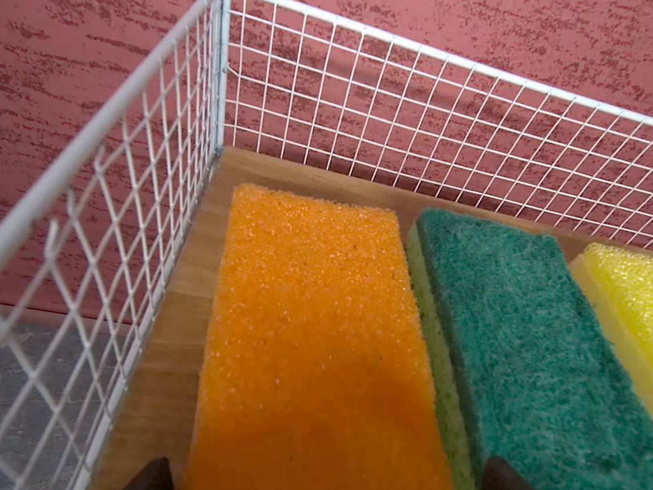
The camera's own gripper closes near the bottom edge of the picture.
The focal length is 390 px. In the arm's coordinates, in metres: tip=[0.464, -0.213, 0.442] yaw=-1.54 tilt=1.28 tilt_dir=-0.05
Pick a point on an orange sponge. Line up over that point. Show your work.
Orange sponge: at (319, 478)
Going straight down, the gripper lands at: (322, 484)
Gap right in the image: about -0.002 m
Gap up in the image: about -0.001 m
Image right, in the arm's axes = (cos(yaw), sin(yaw)) = (cos(-1.54), sin(-1.54)) = (0.031, -1.000)
Image up, in the arm's axes = (-sin(yaw), cos(yaw)) = (1.000, 0.031)
Move = gap right * image right + gap up * image up = -0.002 * (0.031, -1.000) + (-0.001) * (1.000, 0.031) = (-0.001, 0.002) m
Goal = tip + move = (0.464, -0.213) + (-0.001, 0.002) = (0.463, -0.211) m
Distance to move = sqrt((-0.001)^2 + 0.002^2) = 0.002 m
Lined up to begin with (within 0.02 m)? 0.002 < 0.02, so yes
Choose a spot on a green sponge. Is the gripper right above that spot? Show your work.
Green sponge: at (534, 380)
Going straight down, the gripper lands at: (322, 484)
Gap right in the image: about 0.070 m
Gap up in the image: about 0.032 m
Image right, in the arm's axes = (cos(yaw), sin(yaw)) = (cos(-1.54), sin(-1.54)) = (0.031, -1.000)
Image up, in the arm's axes = (-sin(yaw), cos(yaw)) = (1.000, 0.031)
Move = gap right * image right + gap up * image up = 0.070 * (0.031, -1.000) + 0.032 * (1.000, 0.031) = (0.034, -0.069) m
Goal = tip + move = (0.464, -0.213) + (0.034, -0.069) = (0.498, -0.282) m
Distance to move = sqrt(0.034^2 + (-0.069)^2) = 0.077 m
Lined up (within 0.02 m)? 0.077 >= 0.02, so no
